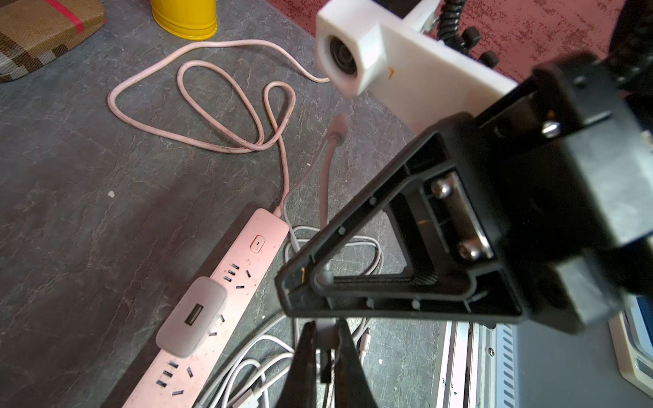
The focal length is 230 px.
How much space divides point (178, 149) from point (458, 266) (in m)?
0.320

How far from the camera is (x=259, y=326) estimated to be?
24.4 centimetres

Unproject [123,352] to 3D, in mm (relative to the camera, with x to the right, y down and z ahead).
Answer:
(-174, 122, 199)

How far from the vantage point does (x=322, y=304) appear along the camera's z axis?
8.5 centimetres

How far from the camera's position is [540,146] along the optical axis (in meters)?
0.061

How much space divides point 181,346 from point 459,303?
165 mm

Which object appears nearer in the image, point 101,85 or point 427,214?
point 427,214

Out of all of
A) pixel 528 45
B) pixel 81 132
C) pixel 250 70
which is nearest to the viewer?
pixel 81 132

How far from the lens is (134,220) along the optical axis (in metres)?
0.240

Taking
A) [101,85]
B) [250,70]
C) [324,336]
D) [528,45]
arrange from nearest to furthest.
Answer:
[324,336]
[101,85]
[250,70]
[528,45]

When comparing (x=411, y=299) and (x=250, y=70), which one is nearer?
(x=411, y=299)

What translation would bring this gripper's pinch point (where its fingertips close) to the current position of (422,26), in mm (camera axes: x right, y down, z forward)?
(42, -120, 2)

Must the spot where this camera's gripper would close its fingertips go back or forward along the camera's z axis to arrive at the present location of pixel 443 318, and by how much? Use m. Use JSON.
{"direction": "back", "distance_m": 0.020}

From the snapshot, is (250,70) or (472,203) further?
(250,70)

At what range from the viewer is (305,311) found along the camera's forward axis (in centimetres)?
8.4

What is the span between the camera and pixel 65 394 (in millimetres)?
178

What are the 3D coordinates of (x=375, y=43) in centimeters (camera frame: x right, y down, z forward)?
(2.3, -6.6, 10.1)

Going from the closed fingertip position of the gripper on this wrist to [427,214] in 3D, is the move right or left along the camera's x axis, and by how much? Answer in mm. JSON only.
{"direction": "right", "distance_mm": 36}

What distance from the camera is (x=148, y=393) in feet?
0.575

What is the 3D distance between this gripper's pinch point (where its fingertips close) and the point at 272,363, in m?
0.171

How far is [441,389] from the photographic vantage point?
28.6 cm

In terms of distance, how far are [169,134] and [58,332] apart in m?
0.204

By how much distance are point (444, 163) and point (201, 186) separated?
278 millimetres

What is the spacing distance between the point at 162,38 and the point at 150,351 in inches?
15.42

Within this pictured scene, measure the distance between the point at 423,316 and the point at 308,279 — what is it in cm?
4.2

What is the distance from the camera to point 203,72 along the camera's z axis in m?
0.347

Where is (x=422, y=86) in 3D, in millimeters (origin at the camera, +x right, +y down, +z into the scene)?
(42, -47, 98)
